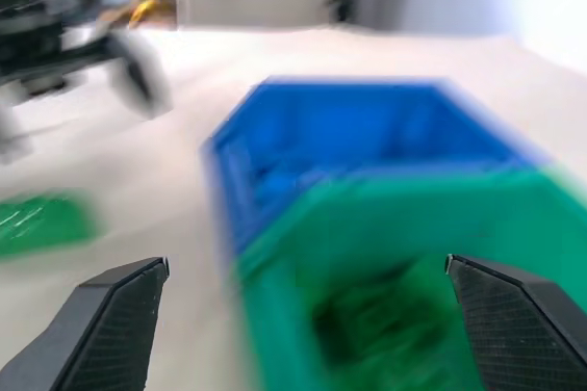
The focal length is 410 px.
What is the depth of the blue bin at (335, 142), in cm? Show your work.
True size ≈ 18.4 cm
Edge pixels: (219, 177), (469, 102)
Size in the image = sqrt((469 - 219)^2 + (177 - 102)^2) = 261 px
Depth = focal length * true size / size in the image = 410 * 18.4 / 261 = 28.9 cm
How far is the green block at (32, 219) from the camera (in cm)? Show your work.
True size ≈ 3.1 cm
Edge pixels: (28, 199), (38, 250)
Size in the image = sqrt((38 - 28)^2 + (250 - 199)^2) = 52 px
Depth = focal length * true size / size in the image = 410 * 3.1 / 52 = 24.4 cm
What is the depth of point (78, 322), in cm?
6.6
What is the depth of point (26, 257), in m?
0.252
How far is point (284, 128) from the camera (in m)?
0.291
